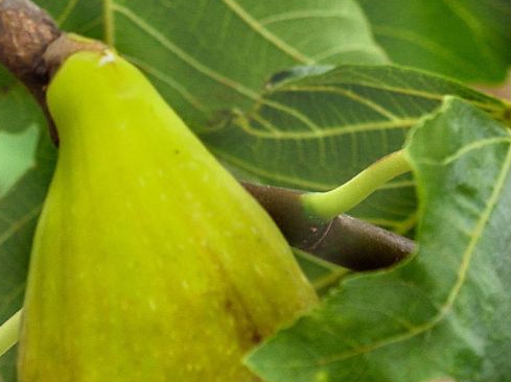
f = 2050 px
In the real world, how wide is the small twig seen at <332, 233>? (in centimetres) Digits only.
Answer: 0.8
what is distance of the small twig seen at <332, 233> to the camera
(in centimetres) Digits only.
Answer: 35.4
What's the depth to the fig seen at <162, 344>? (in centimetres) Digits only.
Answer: 31.5
